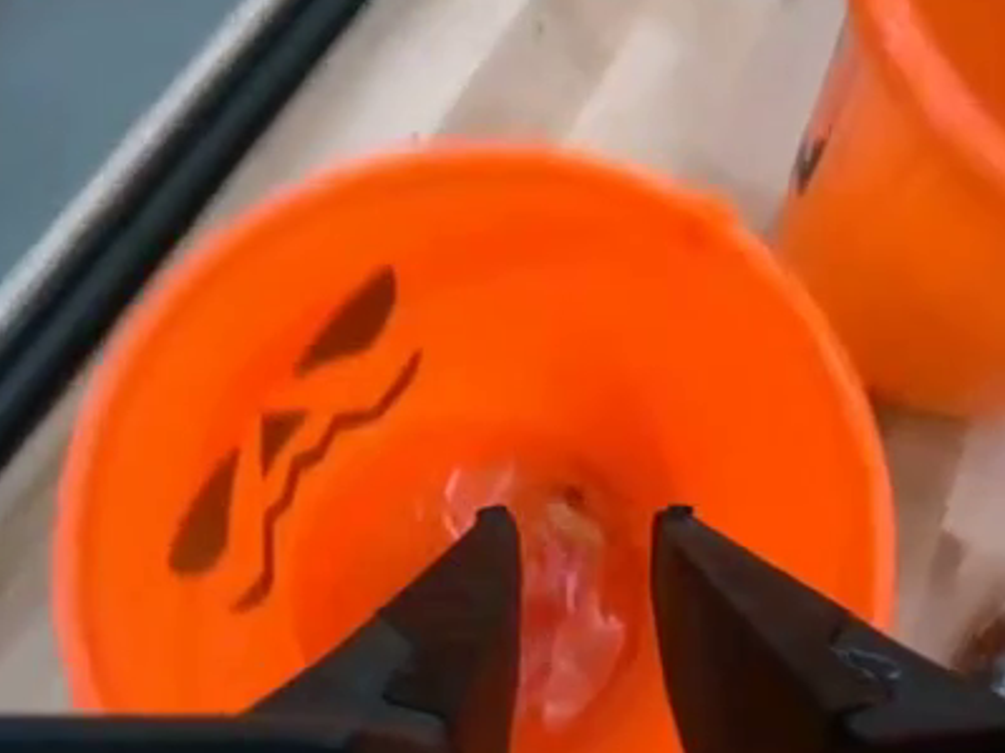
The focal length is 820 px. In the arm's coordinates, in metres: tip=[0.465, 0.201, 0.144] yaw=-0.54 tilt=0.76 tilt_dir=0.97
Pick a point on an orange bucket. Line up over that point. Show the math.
Orange bucket: at (487, 328)
Going straight down, the gripper lands at: (519, 662)
Error right in the image ≈ -0.012 m
Error up in the image ≈ 0.081 m
Image right, in the arm's axes = (cos(yaw), sin(yaw)) = (cos(-0.54), sin(-0.54)) = (0.858, -0.514)
Image up, in the arm's axes = (-sin(yaw), cos(yaw)) = (0.514, 0.858)
Move = error right · image right + error up · image up = -0.012 · (0.858, -0.514) + 0.081 · (0.514, 0.858) = (0.031, 0.076) m
New position = tip + move = (0.465, 0.201) + (0.031, 0.076) = (0.496, 0.277) m
Length of the move = √(0.031² + 0.076²) = 0.082 m
Lined up to begin with (within 0.02 m)? 0.082 ≥ 0.02, so no
